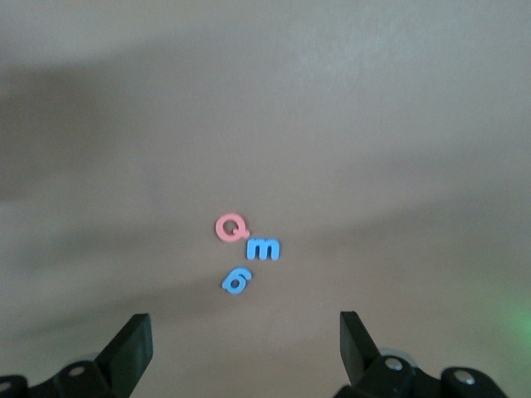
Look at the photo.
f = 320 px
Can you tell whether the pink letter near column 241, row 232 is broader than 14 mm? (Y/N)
Y

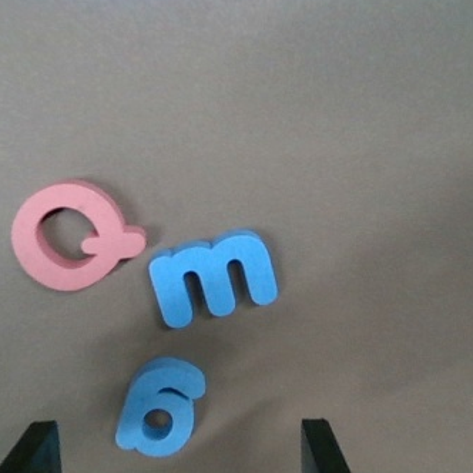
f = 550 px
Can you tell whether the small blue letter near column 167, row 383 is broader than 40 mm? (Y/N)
N

